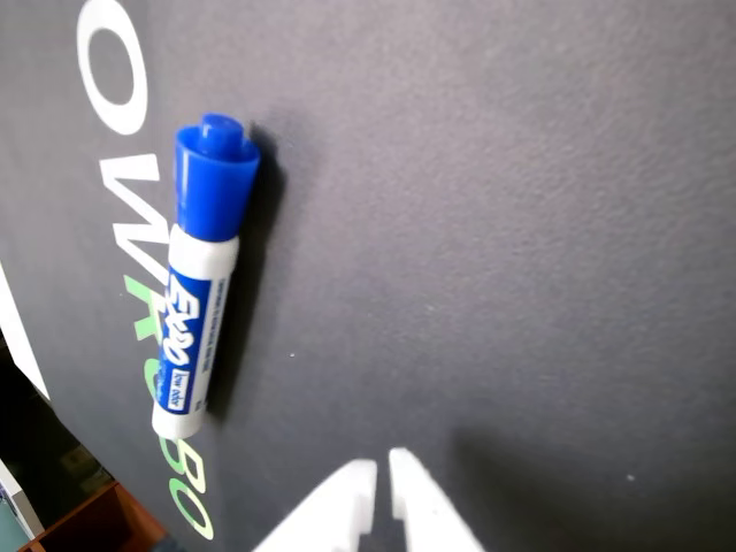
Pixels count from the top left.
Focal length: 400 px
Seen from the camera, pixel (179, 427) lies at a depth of 15 centimetres.
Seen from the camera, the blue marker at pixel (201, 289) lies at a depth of 11 centimetres.
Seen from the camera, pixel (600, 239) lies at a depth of 6 centimetres.
